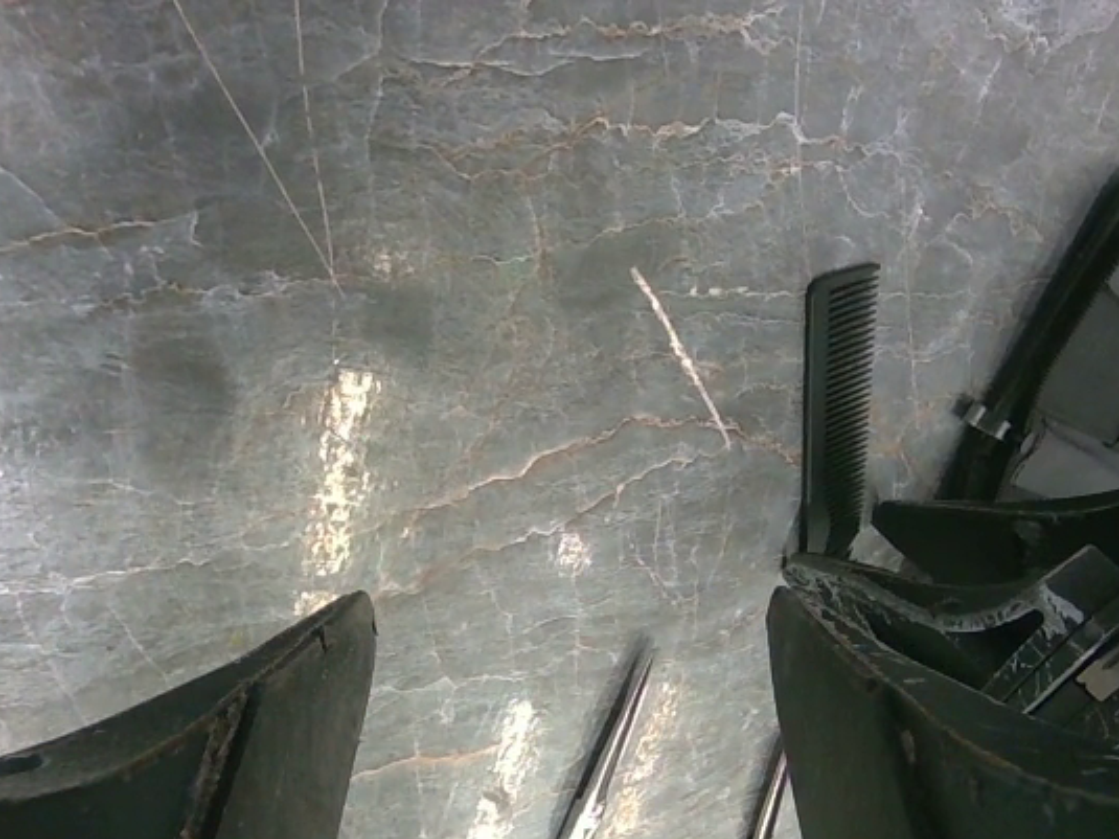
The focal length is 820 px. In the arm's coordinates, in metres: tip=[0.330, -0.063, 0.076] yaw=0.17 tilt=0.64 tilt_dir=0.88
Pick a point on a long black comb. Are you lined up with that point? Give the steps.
Long black comb: at (843, 298)
Where the gripper would land if lowered straight down: (435, 469)
Offset right in the image: about 0.131 m
Offset up in the image: about 0.026 m
Image right, in the arm's axes = (cos(yaw), sin(yaw)) = (cos(0.17), sin(0.17)) = (0.986, 0.169)
Image up, in the arm's axes = (-sin(yaw), cos(yaw)) = (-0.169, 0.986)
Move = offset right * image right + offset up * image up = 0.131 * (0.986, 0.169) + 0.026 * (-0.169, 0.986) = (0.125, 0.048) m
New position = tip + move = (0.330, -0.063) + (0.125, 0.048) = (0.455, -0.015) m
Distance to move = sqrt(0.125^2 + 0.048^2) = 0.134 m
Lined up (within 0.02 m)? 0.134 >= 0.02, so no
